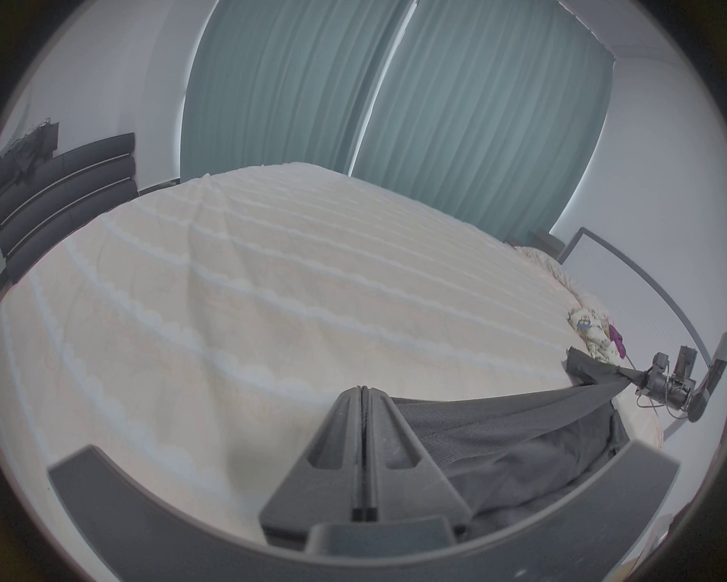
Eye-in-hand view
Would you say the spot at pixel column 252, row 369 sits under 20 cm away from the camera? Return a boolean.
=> True
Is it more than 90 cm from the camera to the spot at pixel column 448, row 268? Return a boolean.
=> False
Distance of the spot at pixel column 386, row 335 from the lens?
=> 19 cm
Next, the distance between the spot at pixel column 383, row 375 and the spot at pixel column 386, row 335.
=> 5 cm
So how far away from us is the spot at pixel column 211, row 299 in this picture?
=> 15 cm
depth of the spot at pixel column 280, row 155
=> 119 cm
